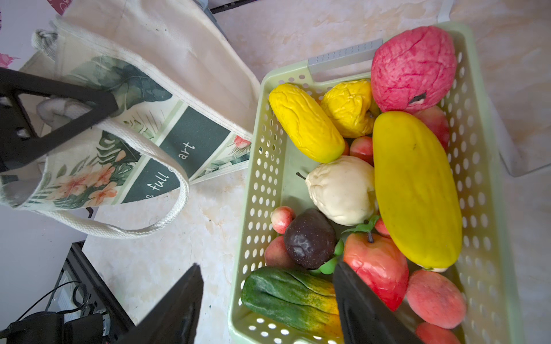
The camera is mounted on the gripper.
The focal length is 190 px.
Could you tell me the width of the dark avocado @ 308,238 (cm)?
roughly 5.5 centimetres
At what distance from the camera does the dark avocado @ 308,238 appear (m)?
roughly 0.202 metres
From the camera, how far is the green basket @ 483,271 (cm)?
roughly 14.2 centimetres
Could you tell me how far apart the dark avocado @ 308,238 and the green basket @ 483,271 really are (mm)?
roughly 130 millimetres
